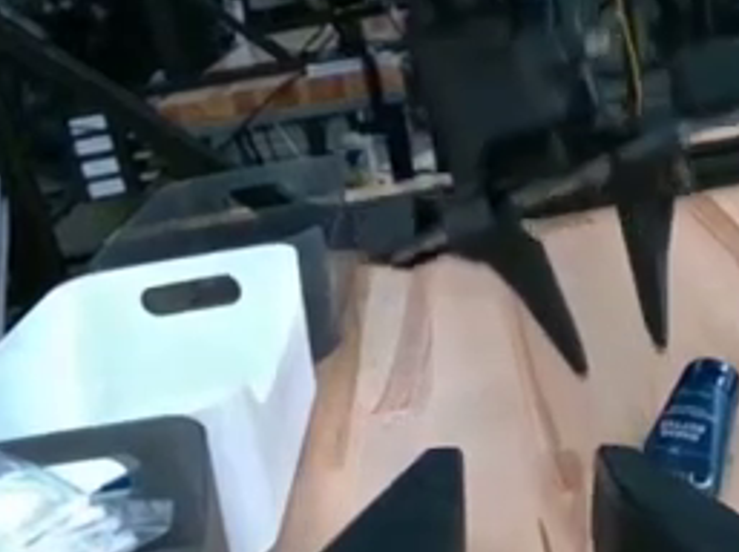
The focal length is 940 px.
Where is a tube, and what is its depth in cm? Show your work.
Pixel: (697, 424)
Opposite edges: (668, 402), (732, 434)
Size in pixels = √((732 - 668)² + (434 - 402)²) = 72 px
Physical size ≈ 3.0 cm
Distance from the camera = focal length × physical size / size in pixels = 940 × 3.0 / 72 = 39.2 cm
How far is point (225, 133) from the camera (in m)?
1.826
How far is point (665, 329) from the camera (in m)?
0.386
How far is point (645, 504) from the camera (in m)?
0.090
